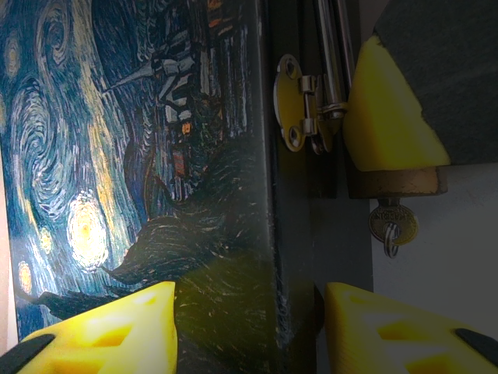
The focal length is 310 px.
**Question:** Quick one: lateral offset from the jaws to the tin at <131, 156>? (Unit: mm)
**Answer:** Left 39 mm.

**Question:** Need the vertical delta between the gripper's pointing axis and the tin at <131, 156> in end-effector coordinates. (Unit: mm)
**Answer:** Up 39 mm.

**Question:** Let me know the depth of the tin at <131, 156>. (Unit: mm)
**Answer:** Approximately 97 mm.

